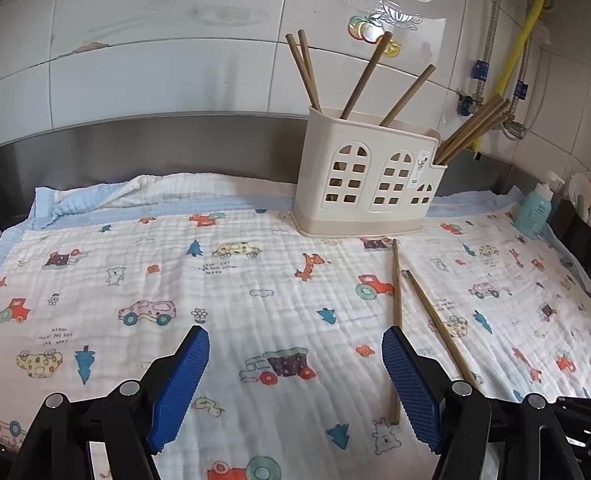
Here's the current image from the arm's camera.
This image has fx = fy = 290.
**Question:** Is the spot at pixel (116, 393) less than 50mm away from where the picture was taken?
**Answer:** no

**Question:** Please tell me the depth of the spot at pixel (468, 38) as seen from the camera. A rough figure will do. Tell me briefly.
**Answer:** 371mm or so.

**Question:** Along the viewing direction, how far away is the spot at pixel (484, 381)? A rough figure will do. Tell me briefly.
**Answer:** 191mm.

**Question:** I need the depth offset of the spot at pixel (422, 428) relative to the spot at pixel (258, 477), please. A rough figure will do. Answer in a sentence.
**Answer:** My estimate is -57mm.

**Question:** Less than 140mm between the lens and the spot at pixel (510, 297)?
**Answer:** no

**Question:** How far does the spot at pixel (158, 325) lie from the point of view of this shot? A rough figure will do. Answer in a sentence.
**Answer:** The depth is 201mm.

